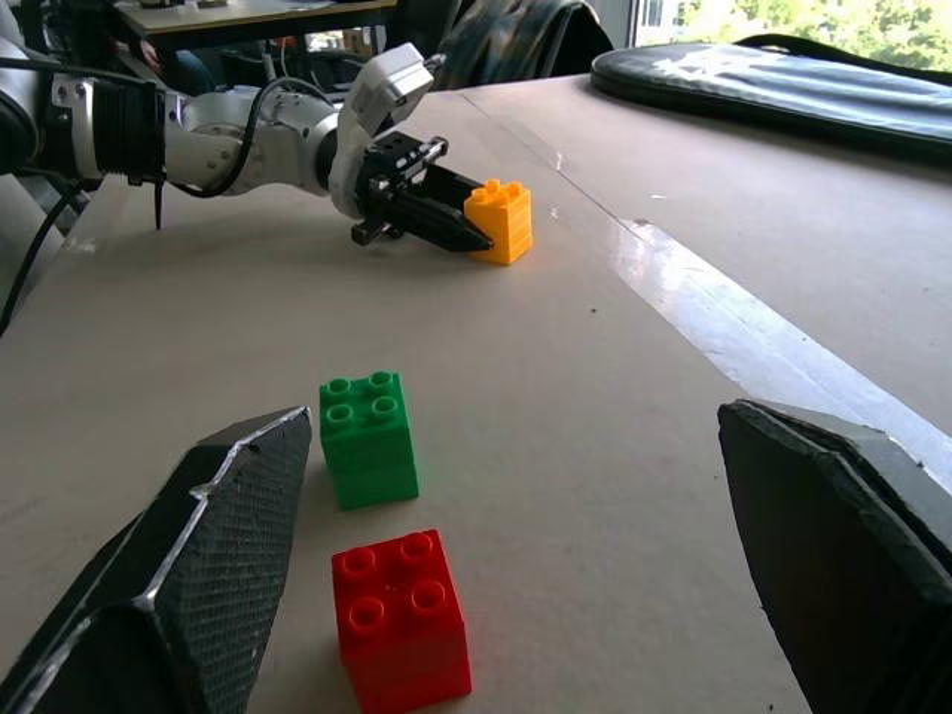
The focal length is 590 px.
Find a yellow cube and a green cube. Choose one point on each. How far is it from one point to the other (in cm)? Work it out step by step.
Yellow cube: pixel (502, 219), depth ~ 34.8 cm
Green cube: pixel (368, 438), depth ~ 20.3 cm
Offset in the image plane ~ 12.4 cm
Depth offset = 34.8 - 20.3 = 14.5 cm
Straight-line distance = sqrt(offset in the image plane**2 + depth offset**2) = sqrt(12.4**2 + 14.5**2) = 19.1 cm
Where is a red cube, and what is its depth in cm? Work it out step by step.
Pixel: (399, 618)
Opposite edges: (339, 641), (460, 609)
Span in the image = sqrt((460 - 339)**2 + (641 - 609)**2) = 125 px
Physical span ~ 3.0 cm
Distance from the camera = focal length * physical span / span in the image = 590 * 3.0 / 125 = 14.2 cm
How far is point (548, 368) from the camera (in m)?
0.277
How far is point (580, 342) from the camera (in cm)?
29.0
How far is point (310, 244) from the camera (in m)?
0.397
